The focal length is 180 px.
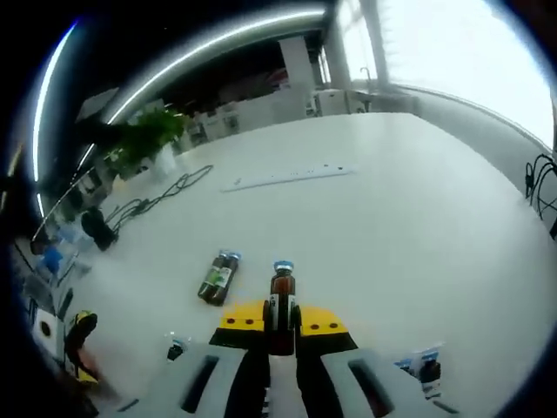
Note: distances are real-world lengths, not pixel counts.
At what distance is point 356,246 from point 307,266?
0.206ft

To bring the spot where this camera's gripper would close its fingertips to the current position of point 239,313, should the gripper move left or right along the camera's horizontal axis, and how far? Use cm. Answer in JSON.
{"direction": "left", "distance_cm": 3.7}

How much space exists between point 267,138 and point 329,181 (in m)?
0.42

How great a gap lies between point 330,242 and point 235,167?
0.38 m

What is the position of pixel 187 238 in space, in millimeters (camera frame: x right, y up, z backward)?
(-182, -43, -298)

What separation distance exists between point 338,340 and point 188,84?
197.72 inches

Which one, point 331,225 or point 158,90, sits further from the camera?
point 158,90

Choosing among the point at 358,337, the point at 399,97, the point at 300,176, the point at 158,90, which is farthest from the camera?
the point at 158,90

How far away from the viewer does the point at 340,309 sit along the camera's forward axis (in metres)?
0.16

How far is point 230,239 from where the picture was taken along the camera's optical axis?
0.883 feet

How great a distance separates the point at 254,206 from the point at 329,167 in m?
0.18

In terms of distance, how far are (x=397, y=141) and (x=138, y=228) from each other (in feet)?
2.48

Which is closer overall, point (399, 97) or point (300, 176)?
point (300, 176)

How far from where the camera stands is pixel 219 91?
3.40 metres

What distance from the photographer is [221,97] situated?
11.376 ft

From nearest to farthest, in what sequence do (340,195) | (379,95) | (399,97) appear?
(340,195) < (399,97) < (379,95)

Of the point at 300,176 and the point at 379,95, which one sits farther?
the point at 379,95

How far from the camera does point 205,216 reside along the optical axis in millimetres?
337

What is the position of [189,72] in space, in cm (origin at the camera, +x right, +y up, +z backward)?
(-233.5, 335.5, -291.1)

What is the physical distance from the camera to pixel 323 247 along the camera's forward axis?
0.22 meters

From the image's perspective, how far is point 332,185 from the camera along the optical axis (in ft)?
1.05

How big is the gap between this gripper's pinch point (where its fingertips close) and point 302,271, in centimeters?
7.4

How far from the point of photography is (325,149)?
1.500 feet

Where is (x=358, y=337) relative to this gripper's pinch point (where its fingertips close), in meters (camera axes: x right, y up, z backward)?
(0.051, -0.054, -0.002)

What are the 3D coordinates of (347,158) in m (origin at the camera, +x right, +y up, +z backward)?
(0.134, 0.126, -0.389)

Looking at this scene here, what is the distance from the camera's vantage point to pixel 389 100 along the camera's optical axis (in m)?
1.24

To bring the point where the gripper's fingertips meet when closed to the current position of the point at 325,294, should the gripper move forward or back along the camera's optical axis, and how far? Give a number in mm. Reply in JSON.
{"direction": "forward", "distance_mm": 45}
